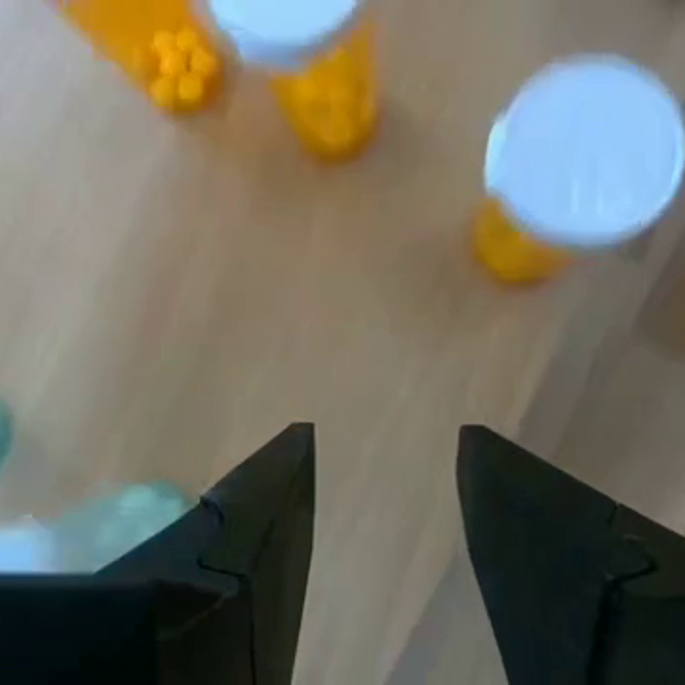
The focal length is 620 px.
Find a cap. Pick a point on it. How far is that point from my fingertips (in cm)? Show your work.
Where the fingertips would meet: pixel (398, 455), depth ≈ 11.0 cm
Cap: pixel (588, 139), depth ≈ 8.8 cm
Ahead = object depth − fingertip depth = 8.8 − 11.0 = -2.2 cm
Right of the fingertips ≈ 2.5 cm
Down from the fingertips ≈ -4.9 cm
Total distance = √(ahead² + right² + down²) = √((-2.2)² + 2.5² + (-4.9)²) = 5.9 cm
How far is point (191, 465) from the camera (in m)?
0.152
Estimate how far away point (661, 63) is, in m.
0.142
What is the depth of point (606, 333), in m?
0.185
